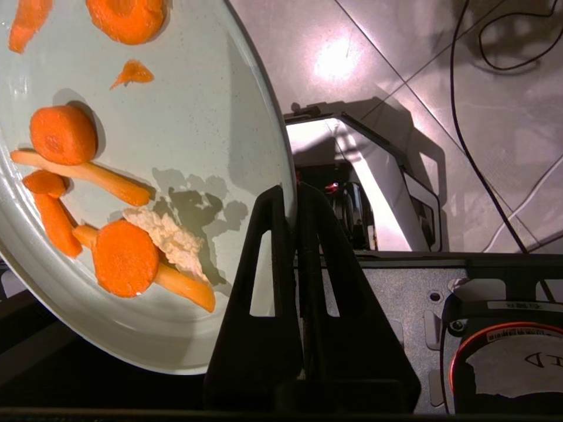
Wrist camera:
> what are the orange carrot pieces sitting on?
a pale green plate
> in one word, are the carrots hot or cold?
unknown
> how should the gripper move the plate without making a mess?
keep a firm grip on the rim and hold it level so the food doesn't slide off.
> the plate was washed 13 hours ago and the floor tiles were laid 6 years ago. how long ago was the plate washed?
13 hours ago
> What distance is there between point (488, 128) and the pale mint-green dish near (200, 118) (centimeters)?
92.5
